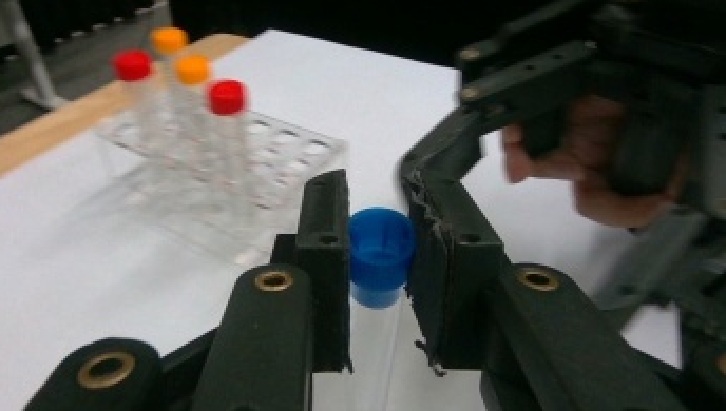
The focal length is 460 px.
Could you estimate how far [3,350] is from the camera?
0.25 meters

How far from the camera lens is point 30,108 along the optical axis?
1608mm

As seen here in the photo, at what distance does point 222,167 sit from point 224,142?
0.94 inches

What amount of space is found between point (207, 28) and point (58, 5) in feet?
3.35

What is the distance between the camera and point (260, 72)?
20.97 inches

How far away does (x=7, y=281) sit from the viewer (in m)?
0.28

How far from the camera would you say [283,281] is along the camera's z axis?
2.72 inches

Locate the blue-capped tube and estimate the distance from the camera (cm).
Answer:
(374, 289), 9.0 cm

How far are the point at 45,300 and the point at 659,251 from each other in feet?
1.05

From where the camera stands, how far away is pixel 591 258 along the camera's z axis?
13.15 inches

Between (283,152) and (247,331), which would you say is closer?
(247,331)

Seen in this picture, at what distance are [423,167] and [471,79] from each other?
1.98 inches

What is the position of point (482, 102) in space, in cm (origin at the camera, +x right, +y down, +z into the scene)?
(4.3, -3.8, 16.9)

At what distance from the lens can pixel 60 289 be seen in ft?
0.93

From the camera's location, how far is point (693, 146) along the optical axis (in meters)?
0.14

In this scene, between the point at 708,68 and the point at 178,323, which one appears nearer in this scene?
the point at 708,68

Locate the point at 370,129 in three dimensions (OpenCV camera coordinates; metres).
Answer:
(0.007, -0.074, 0.448)

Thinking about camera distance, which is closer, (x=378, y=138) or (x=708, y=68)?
(x=708, y=68)
